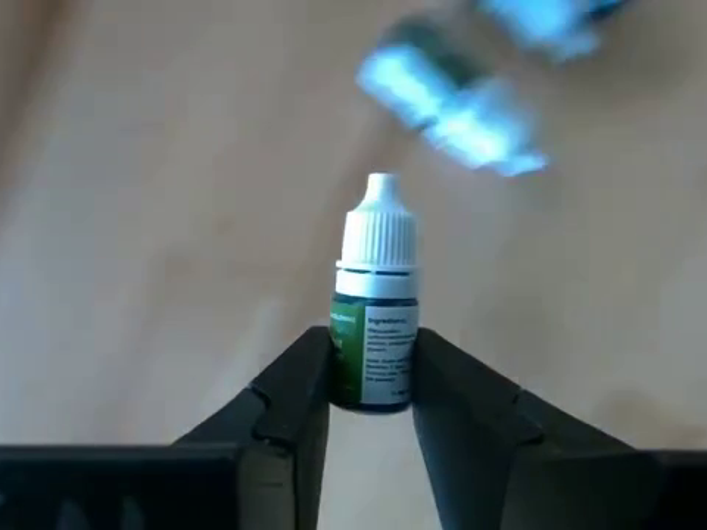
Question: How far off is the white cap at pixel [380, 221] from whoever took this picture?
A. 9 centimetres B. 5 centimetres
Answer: A

